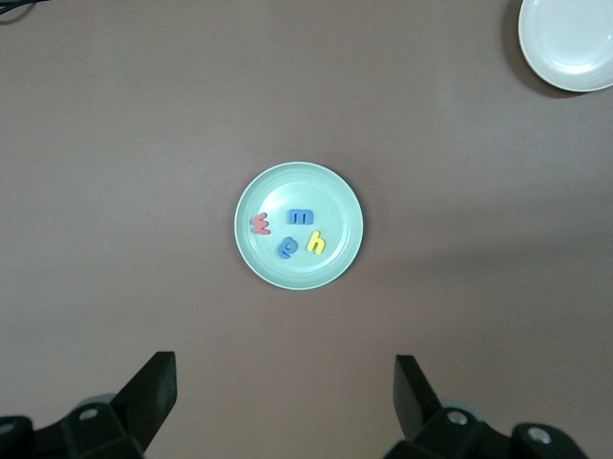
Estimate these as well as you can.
what's the real distance the green plate @ (288, 186) to the cream plate @ (570, 38)
In millimetres, please.
Answer:
477mm.
Could you estimate how far the green plate @ (288, 186) is from the camera in millimetres?
Answer:
590mm.
How far off is the surface at (168, 262) from whoever took this picture in millimetres?
Answer:
617mm.
How distant is the surface at (194, 278) from the surface at (100, 302) in millimetres?
Answer:
172mm.
Give me the depth of the surface at (115, 313). In millimetres, please.
Answer:
630mm.
Report the point-to-point distance between the surface at (115, 313) and the surface at (106, 36). In millimetres, please.
Answer:
451mm.
What's the distance from my viewpoint to the cream plate @ (570, 38) in millimetres?
Answer:
550mm.
